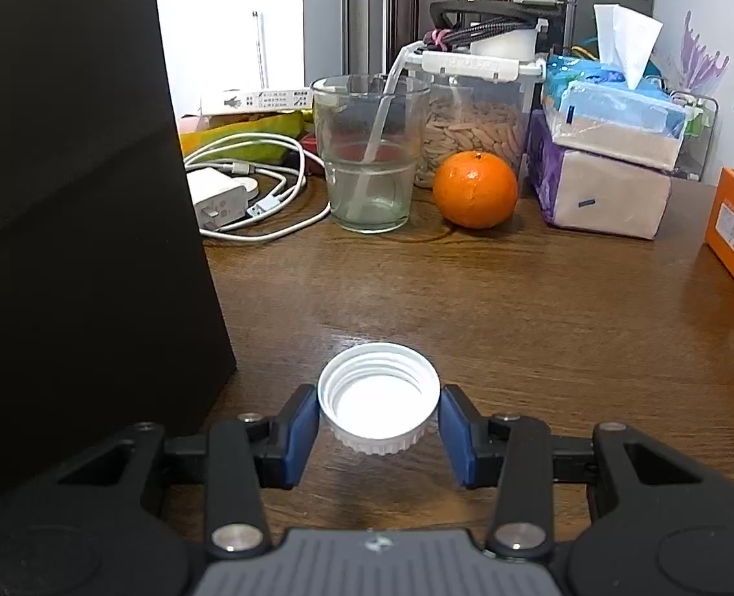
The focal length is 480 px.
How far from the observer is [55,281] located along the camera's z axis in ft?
0.40

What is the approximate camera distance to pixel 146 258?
165mm

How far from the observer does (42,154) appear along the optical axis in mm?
110

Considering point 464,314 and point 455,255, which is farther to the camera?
point 455,255

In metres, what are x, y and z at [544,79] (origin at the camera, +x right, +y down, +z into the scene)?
(0.143, -0.176, 0.346)

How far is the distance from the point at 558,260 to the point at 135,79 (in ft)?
0.96

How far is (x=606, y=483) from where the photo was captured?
78 mm

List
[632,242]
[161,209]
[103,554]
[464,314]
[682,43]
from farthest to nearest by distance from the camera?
[682,43] → [632,242] → [464,314] → [161,209] → [103,554]

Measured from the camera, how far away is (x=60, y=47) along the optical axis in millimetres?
107

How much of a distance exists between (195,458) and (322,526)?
9.5cm

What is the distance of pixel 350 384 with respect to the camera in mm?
160

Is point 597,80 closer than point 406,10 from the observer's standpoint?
Yes

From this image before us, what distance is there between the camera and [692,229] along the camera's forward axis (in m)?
0.38

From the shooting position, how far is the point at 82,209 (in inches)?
5.12

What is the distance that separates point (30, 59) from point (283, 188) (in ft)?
1.07

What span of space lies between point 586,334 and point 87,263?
0.835 ft

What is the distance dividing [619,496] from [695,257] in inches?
14.19

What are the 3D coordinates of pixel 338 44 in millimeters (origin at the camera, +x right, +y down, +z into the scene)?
(-201, -1721, 2970)

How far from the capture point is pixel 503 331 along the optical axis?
268 millimetres

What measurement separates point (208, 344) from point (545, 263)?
232mm

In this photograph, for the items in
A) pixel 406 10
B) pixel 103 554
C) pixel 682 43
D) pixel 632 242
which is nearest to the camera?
pixel 103 554

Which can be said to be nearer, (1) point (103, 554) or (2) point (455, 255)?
(1) point (103, 554)

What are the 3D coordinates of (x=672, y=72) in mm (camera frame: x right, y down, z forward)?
(1600, -1169, 1964)
